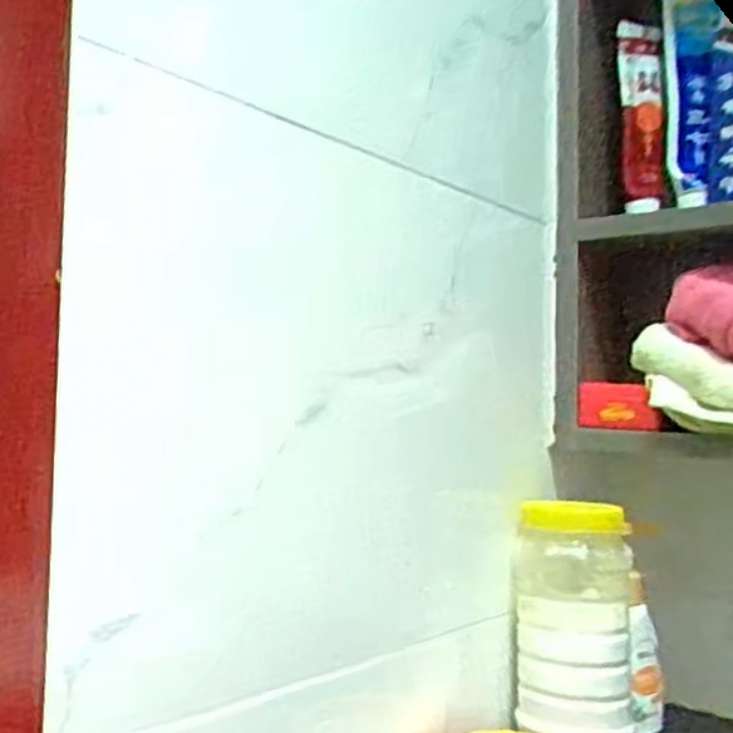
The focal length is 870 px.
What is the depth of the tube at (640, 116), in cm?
70.0
